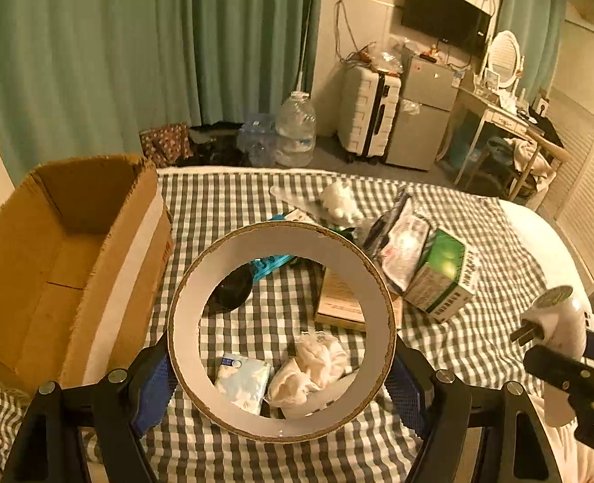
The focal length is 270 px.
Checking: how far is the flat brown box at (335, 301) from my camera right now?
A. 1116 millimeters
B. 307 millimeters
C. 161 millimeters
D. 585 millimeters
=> B
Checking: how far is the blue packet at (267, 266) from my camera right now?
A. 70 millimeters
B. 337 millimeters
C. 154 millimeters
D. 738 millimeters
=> B
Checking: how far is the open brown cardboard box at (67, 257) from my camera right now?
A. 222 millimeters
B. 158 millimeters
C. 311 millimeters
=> C
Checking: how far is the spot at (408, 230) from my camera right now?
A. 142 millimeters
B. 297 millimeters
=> B
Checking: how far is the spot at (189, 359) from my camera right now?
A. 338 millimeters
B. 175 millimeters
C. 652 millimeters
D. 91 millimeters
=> D
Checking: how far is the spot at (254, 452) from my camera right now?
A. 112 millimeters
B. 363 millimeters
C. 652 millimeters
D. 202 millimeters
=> D
